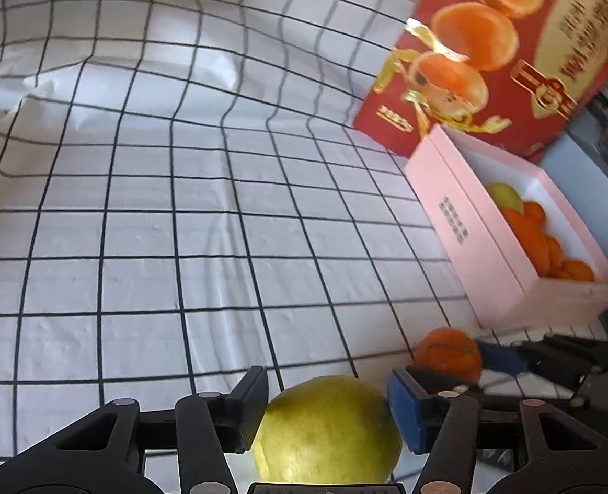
- depth to the spot at pixel [139, 111]: 29.5 cm.
- depth reading for the checked tablecloth at [141, 253]: 22.3 cm.
- direct distance the spot at pixel [259, 21]–the checked tablecloth at [141, 253]: 26.9 cm.
- the spot at pixel [442, 235] z distance from camera: 34.0 cm.
- extra depth of the spot at pixel [259, 21] over the spot at pixel [447, 348]: 14.2 cm.
